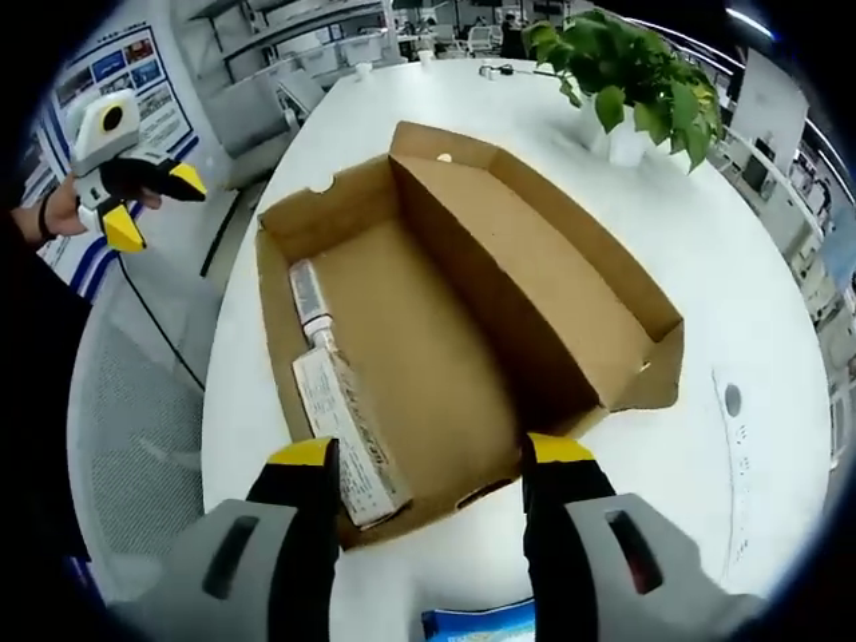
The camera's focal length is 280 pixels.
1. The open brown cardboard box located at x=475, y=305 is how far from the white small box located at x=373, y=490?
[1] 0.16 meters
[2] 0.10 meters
1
